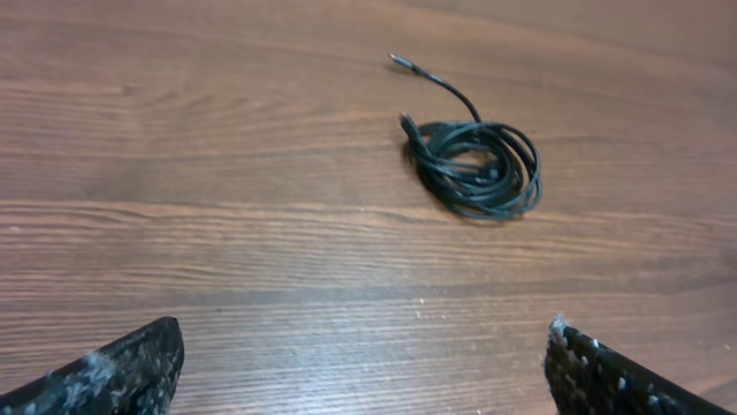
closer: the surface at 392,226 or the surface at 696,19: The surface at 392,226.
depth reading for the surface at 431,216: 33 centimetres.
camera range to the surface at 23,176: 26 centimetres.
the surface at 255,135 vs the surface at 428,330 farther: The surface at 255,135.
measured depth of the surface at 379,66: 44 centimetres.
